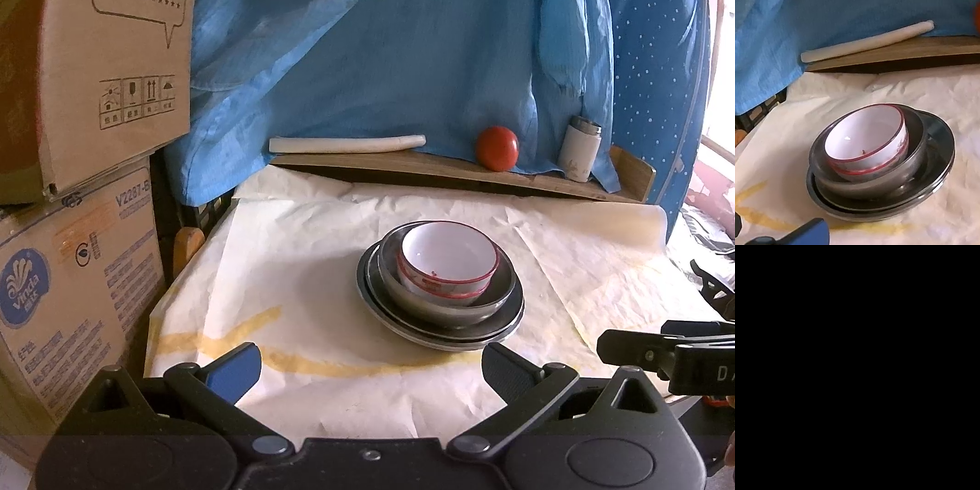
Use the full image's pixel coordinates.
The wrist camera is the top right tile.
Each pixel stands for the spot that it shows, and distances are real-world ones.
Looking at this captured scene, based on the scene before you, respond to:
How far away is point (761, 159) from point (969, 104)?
30.9cm

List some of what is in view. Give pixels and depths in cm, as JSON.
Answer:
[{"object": "white roll", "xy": [868, 46], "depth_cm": 50.4}, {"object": "steel bowl", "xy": [882, 180], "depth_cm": 26.4}]

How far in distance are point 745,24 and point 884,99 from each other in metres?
0.250

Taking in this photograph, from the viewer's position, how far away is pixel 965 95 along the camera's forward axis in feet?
1.405

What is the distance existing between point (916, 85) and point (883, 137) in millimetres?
224

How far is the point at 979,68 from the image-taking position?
1.493ft

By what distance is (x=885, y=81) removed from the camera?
52.8cm

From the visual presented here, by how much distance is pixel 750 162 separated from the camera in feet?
1.377

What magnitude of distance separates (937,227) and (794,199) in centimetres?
17.2

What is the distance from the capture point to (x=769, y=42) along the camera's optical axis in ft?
1.630

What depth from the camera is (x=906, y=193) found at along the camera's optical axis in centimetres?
26.8

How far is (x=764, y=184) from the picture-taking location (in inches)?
15.06

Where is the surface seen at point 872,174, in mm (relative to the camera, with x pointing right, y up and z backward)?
(14, -47, -274)

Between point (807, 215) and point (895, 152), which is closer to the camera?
point (895, 152)

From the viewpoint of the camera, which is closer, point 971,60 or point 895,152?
point 895,152

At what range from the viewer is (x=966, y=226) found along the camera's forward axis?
250mm

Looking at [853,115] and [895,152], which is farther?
[853,115]

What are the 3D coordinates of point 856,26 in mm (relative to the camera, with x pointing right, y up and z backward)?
(-6, 170, -526)
